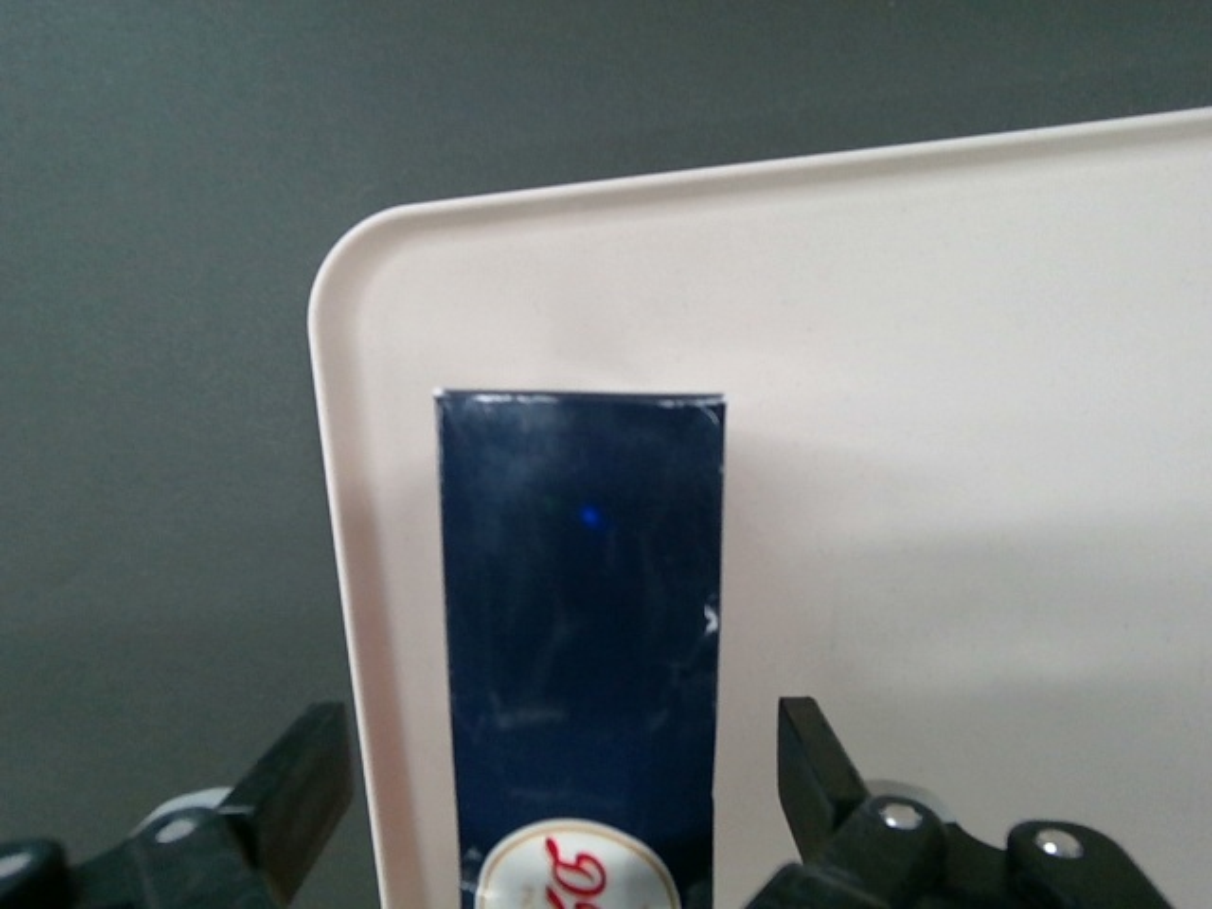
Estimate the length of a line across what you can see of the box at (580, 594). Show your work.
Real size ≈ 8.6 cm
Endpoints: (580, 394), (580, 817)
Apparent size = 817 - 394 = 423 px
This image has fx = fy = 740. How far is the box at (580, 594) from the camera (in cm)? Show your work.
Distance from the camera = focal length * real size / apparent size = 740 * 8.6 / 423 = 15.0 cm
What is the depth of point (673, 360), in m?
0.207
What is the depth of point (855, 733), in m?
0.211
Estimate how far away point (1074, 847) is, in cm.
9.1
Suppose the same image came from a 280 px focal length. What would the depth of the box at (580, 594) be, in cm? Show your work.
Distance from the camera = focal length * real size / apparent size = 280 * 8.6 / 423 = 5.7 cm
